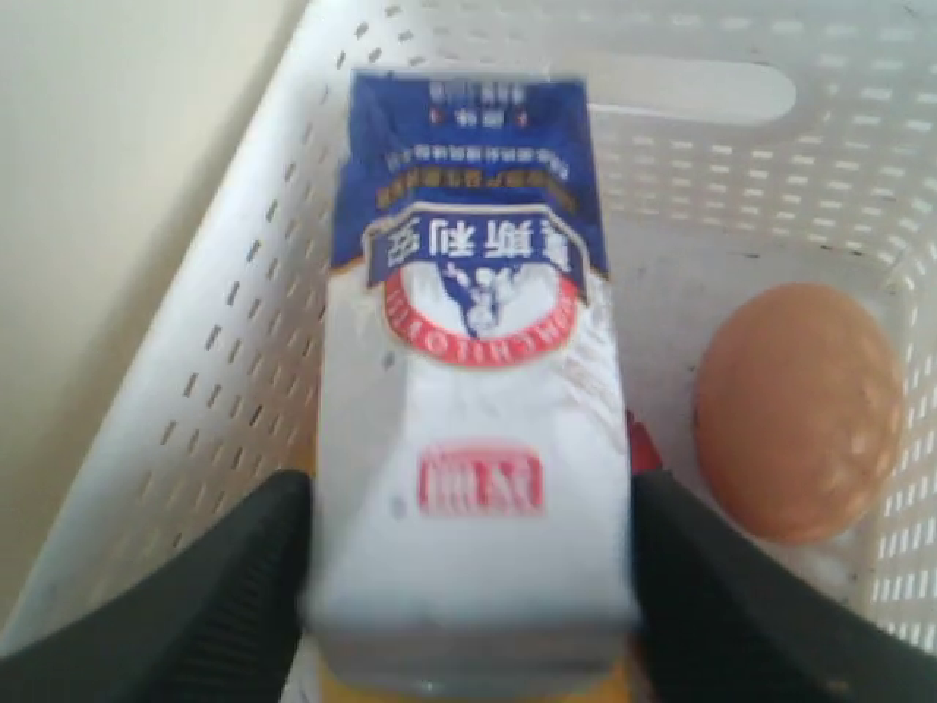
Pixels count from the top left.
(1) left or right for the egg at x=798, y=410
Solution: Right.
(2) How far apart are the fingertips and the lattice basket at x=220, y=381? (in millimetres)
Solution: 63 mm.
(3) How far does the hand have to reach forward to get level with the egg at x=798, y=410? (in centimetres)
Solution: 3 cm.
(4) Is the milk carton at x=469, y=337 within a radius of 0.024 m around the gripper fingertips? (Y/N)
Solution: N.
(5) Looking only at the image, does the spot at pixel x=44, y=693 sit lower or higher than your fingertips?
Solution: Lower.
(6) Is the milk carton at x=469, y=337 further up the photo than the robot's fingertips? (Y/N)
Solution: Y.
